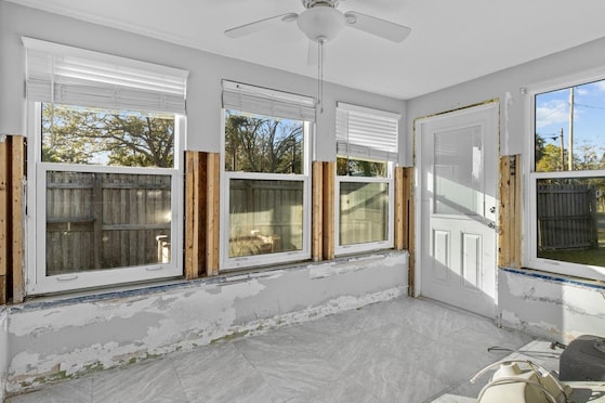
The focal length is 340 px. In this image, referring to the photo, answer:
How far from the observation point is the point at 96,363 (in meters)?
2.57

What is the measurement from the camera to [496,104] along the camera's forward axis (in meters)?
3.42

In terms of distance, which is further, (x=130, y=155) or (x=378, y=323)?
(x=378, y=323)

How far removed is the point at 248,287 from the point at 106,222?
128cm

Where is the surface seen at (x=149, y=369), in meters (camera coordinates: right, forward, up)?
(-1.13, 2.62, -1.26)

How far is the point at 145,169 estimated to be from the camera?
112 inches

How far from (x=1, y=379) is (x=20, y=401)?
19 centimetres

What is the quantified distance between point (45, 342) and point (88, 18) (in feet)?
7.52

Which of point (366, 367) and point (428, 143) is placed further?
point (428, 143)

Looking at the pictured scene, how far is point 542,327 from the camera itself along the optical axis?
9.78 ft

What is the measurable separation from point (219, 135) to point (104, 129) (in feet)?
2.87

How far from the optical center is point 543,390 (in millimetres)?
1206

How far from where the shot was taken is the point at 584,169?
9.25ft

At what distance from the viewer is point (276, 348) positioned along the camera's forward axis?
116 inches

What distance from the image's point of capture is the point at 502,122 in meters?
3.36

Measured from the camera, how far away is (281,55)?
312 centimetres

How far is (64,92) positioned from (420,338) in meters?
3.49

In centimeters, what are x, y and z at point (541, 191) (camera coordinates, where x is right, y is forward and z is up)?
(227, 313, 10)

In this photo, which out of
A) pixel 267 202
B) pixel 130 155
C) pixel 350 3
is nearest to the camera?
pixel 350 3

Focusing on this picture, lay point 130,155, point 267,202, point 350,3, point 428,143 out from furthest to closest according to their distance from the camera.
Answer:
point 428,143
point 267,202
point 130,155
point 350,3

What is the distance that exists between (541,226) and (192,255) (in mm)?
3228

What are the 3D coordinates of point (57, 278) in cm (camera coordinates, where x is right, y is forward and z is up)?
(-176, 256, -56)

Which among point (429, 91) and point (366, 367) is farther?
point (429, 91)
